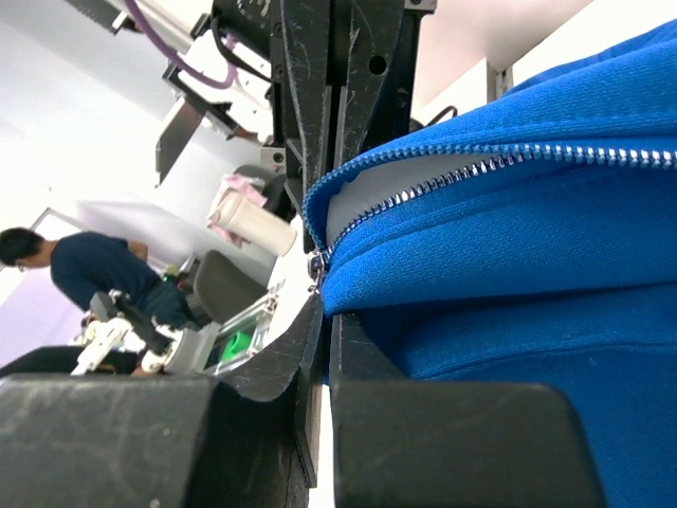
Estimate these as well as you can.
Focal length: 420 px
**Question:** Camera-to-spot at pixel <266, 261> range? Answer in feet. Return JSON.
**Answer:** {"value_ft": 7.3}

**Question:** Is it the spot at pixel <107, 107> or the spot at pixel <519, 474> that's farther from the camera? Return JSON.
**Answer:** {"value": "spot at pixel <107, 107>"}

**Question:** The spot at pixel <141, 100> is how far from the camera? Answer in feet. Return JSON.
**Answer:** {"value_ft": 8.1}

**Question:** Is the spot at pixel <366, 59> in excess of 0.3 ft from the lens? Return JSON.
**Answer:** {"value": true}

**Question:** Is the spot at pixel <50, 135> less than 16 ft from the camera? Return JSON.
**Answer:** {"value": true}

**Question:** Are the camera and the spot at pixel <60, 181> more than 5 ft apart? Return JSON.
**Answer:** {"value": true}

